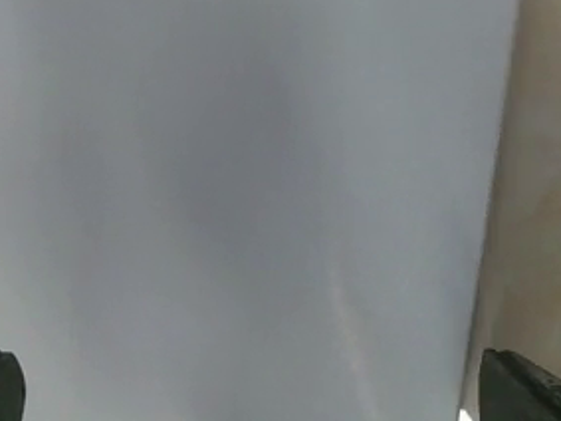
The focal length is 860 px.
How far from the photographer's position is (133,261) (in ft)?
0.56

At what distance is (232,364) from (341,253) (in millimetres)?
34

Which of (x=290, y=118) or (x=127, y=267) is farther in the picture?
(x=127, y=267)

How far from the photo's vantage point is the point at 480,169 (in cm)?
14.3

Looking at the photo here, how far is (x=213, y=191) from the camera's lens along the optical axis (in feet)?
0.53

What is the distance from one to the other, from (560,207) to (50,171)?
0.10 m

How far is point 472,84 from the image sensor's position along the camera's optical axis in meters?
0.14

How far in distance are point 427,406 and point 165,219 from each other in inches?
2.39

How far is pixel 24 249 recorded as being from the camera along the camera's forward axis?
18.0 centimetres

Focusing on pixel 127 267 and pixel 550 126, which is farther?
pixel 127 267

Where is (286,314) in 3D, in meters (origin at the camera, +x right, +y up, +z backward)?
(0.001, -0.020, -0.163)

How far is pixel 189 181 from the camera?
16.1 cm

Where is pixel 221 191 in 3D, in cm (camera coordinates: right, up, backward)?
(-1.1, 0.3, -15.9)

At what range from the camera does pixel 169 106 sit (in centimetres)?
15.8

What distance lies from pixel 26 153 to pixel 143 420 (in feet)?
0.20

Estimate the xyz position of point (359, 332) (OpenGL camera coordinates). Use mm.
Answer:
(14, -23, -159)

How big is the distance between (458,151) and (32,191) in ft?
0.28

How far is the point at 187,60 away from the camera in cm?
15.4

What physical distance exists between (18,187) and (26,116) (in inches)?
0.62

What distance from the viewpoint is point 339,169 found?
0.15 metres
